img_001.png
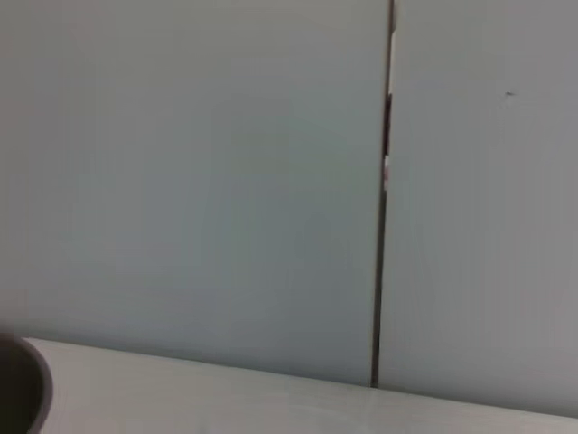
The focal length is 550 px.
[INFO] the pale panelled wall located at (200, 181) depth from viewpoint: 40.9 centimeters.
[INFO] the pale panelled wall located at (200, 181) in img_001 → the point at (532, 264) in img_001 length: 24.0 centimeters.
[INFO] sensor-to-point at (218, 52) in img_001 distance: 38.6 centimeters.
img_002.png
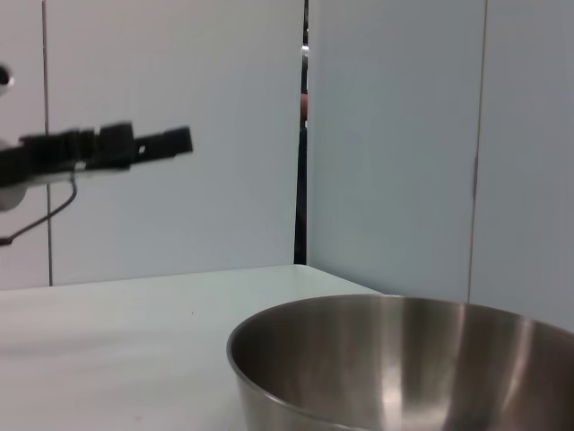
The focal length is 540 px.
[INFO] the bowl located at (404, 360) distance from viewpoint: 40.9 centimeters.
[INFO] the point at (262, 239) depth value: 95.9 centimeters.
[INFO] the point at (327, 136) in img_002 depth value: 94.2 centimeters.
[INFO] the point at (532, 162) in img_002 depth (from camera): 58.0 centimeters.
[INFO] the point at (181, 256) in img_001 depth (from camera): 42.6 centimeters.
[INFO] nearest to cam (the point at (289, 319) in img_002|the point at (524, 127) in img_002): The point at (289, 319) in img_002.
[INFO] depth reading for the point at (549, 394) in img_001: 38.5 centimeters.
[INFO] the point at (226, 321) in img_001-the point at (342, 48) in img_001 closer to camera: The point at (342, 48) in img_001.
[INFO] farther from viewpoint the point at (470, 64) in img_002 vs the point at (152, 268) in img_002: The point at (152, 268) in img_002.
